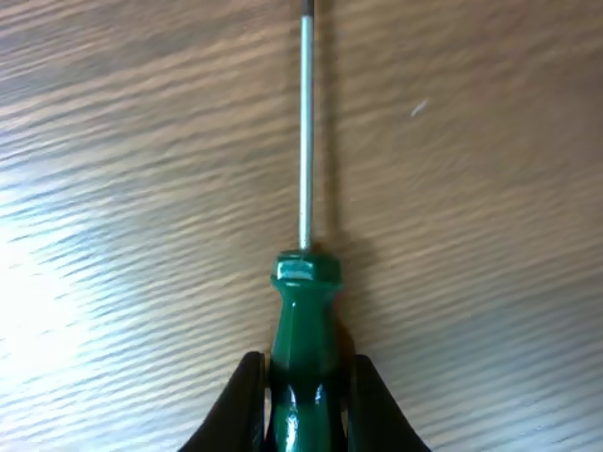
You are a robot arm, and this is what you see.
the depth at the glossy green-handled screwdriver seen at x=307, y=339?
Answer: 8.8 centimetres, roughly.
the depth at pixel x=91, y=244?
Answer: 10.5 centimetres, roughly.
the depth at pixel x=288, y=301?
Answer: 9.1 centimetres, roughly.
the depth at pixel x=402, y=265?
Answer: 10.0 centimetres, roughly.
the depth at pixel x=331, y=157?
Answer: 10.0 centimetres, roughly.
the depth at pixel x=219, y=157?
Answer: 10.2 centimetres, roughly.
